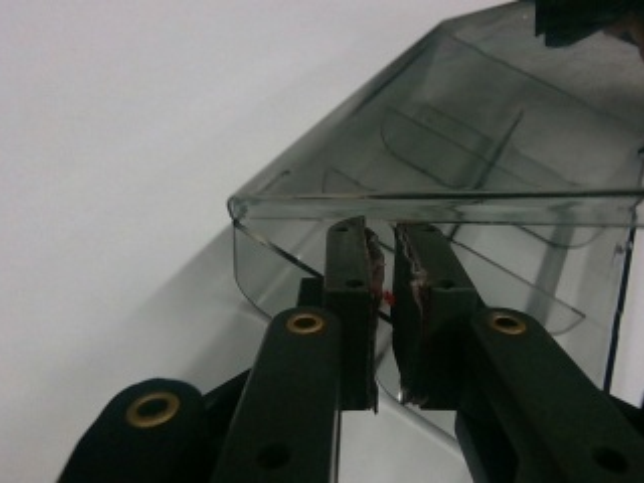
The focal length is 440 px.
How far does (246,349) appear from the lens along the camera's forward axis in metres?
0.159

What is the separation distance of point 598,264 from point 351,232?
17.0 cm

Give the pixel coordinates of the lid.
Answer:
(475, 129)

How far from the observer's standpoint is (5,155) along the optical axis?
196 mm

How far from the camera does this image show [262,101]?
0.815 ft

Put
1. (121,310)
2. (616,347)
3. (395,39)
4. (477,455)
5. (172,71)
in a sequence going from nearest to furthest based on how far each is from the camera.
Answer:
(477,455) → (121,310) → (616,347) → (172,71) → (395,39)

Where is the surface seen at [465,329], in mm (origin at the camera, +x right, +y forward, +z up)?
(25, 75, -15)

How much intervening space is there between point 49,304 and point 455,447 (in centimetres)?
15.1

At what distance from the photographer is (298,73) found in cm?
27.2

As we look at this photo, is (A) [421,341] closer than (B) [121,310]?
Yes

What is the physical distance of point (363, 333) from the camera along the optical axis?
3.12 inches

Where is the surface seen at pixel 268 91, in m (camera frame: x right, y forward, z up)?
(-0.031, 0.256, 0.088)

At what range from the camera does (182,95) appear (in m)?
0.240

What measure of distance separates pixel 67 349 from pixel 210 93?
15.5 cm

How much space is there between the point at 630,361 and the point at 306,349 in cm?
18.3

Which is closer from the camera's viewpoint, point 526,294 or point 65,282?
point 65,282

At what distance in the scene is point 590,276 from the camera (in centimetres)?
20.5

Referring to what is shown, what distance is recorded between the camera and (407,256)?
95 mm
